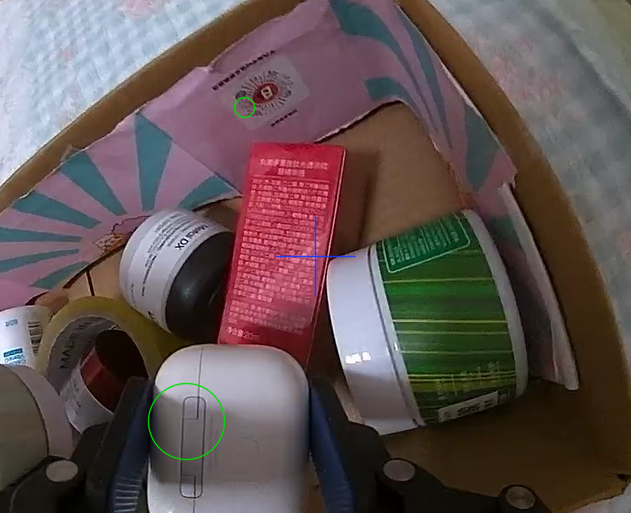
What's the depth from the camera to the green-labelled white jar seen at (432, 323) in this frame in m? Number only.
0.117

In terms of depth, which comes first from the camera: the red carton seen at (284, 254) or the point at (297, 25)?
point at (297, 25)

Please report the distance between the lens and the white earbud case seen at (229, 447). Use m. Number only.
0.097

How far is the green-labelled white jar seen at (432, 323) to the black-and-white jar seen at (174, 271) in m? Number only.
0.105

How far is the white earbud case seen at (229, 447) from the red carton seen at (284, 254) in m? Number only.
0.082

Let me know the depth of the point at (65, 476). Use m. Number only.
0.064

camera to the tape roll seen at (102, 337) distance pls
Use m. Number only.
0.184

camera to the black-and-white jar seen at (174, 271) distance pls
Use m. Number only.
0.167

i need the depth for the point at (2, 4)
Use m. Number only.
0.345

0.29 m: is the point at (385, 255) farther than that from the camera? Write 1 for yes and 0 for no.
0

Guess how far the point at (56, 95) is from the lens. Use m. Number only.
0.280

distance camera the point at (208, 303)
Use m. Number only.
0.170

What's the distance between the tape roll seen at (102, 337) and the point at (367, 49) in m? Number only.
0.175

